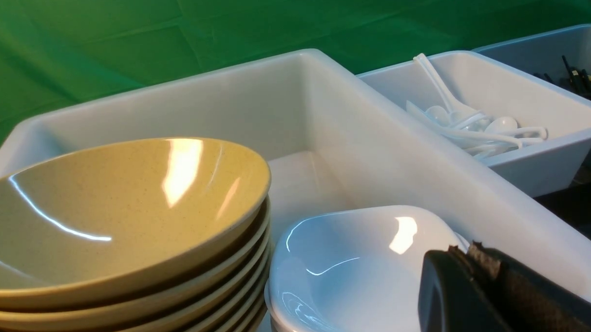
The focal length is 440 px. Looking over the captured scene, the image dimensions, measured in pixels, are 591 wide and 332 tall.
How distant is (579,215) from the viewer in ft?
1.527

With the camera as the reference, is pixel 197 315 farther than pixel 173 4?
No

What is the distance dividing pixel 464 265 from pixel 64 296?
0.625ft

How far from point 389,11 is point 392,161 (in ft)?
1.037

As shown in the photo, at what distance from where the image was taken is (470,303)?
9.1cm

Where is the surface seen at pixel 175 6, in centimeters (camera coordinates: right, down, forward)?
(-15.5, -20.8, 57.5)

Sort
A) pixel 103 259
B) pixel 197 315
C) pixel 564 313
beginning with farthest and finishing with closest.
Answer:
pixel 103 259 > pixel 197 315 > pixel 564 313

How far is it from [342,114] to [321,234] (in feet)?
0.742

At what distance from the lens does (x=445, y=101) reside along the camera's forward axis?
667 millimetres

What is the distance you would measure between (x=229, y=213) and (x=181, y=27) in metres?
0.347

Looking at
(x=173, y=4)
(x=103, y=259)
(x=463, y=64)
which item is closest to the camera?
(x=103, y=259)

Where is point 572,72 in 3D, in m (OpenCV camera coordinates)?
(0.450, -0.151, 0.721)

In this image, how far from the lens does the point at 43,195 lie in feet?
1.195

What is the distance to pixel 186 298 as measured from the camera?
244mm

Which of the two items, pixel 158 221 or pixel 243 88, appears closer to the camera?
pixel 158 221

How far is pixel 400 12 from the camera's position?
64.8 centimetres

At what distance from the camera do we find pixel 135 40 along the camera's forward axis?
58.4cm

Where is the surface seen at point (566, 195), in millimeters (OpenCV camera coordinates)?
(301, 33, 492)

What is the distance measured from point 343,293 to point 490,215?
0.111m

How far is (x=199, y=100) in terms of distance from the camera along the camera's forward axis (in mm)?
599

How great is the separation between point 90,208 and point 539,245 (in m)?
0.342

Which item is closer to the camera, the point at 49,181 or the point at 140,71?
the point at 49,181

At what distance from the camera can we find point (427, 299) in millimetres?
107
